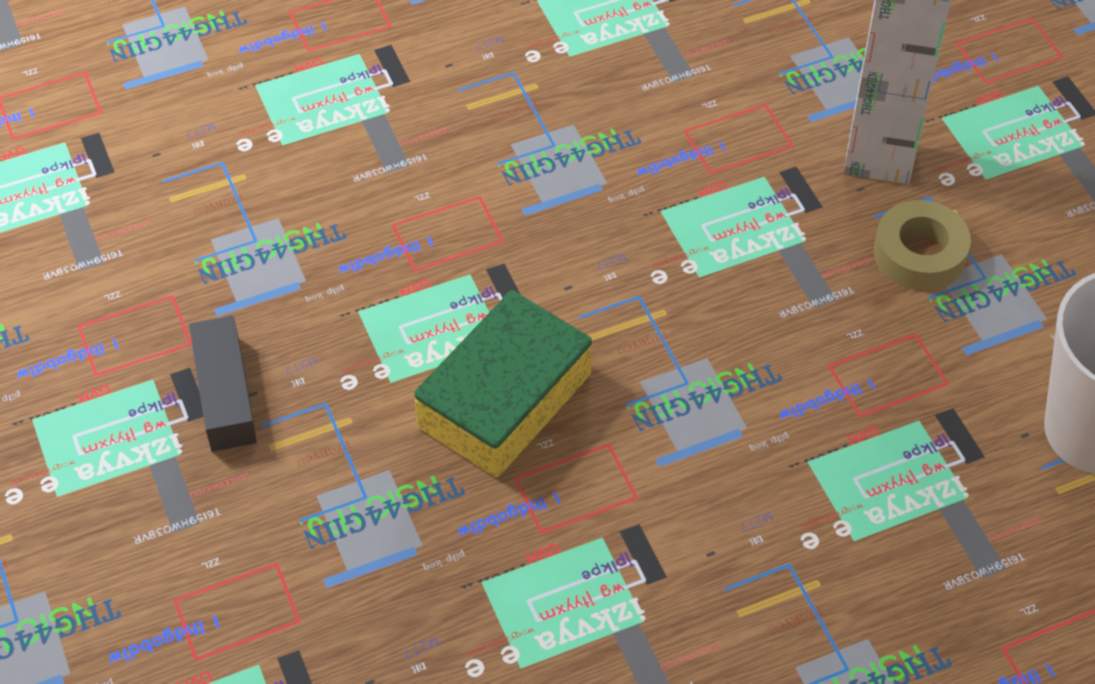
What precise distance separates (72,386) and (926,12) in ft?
1.885

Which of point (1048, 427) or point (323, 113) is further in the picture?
point (323, 113)

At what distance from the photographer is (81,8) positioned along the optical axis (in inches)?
56.24

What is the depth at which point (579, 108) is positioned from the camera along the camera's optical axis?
137.2 centimetres

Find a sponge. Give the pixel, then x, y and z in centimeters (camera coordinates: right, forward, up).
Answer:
(503, 383), at (-2.6, 119.2, -2.5)

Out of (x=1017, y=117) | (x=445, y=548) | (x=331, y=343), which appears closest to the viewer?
(x=445, y=548)

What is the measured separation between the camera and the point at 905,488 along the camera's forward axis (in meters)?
1.194

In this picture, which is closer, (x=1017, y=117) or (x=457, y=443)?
(x=457, y=443)

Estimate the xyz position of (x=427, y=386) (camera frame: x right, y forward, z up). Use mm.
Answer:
(-72, 1190, -26)

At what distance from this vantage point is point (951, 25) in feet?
4.653

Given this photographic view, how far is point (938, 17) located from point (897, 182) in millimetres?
156

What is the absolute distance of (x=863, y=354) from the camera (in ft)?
4.104

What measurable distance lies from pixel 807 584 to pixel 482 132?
0.401m

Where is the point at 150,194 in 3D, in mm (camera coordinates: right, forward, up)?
(-265, 1328, 99)

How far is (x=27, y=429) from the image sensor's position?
1.219 metres

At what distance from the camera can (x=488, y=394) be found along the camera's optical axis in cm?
118.7

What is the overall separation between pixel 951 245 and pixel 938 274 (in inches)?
0.93

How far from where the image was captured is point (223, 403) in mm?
1199
